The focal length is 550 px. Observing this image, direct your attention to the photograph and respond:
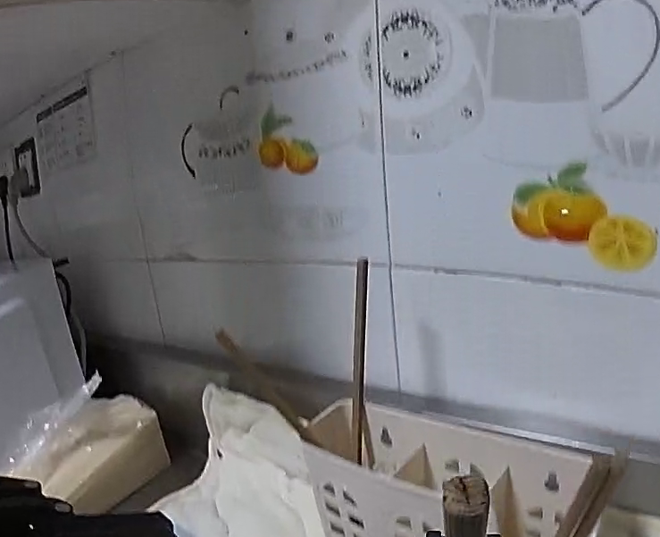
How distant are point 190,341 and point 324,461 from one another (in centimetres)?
33.1

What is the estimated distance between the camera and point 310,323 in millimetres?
500

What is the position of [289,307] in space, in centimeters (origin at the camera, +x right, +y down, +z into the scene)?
(-3.7, 3.5, 51.1)

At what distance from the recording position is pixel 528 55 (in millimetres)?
327

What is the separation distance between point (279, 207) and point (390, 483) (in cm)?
27.1

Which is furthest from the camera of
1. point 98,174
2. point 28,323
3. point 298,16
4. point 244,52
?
point 98,174

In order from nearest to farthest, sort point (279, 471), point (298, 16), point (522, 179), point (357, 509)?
point (357, 509) → point (522, 179) → point (298, 16) → point (279, 471)

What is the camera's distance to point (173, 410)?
63.5 centimetres

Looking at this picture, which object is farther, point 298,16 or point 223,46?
point 223,46

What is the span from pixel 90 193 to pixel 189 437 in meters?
0.338

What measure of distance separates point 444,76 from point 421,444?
0.839 ft

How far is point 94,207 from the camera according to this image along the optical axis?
0.676 metres

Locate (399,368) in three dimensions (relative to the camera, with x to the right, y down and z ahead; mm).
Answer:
(58, 84, 453)

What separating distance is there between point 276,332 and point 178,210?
172 mm

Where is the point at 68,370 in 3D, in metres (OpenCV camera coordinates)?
(-0.336, 0.105, 0.637)

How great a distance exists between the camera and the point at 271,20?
441mm

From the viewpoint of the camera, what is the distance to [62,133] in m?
0.686

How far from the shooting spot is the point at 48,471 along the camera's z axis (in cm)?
51.8

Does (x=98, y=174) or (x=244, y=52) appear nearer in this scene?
(x=244, y=52)

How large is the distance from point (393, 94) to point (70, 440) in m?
0.486

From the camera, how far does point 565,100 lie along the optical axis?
32.0cm

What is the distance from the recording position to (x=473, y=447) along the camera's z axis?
32.6 cm

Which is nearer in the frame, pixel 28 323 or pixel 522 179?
pixel 522 179
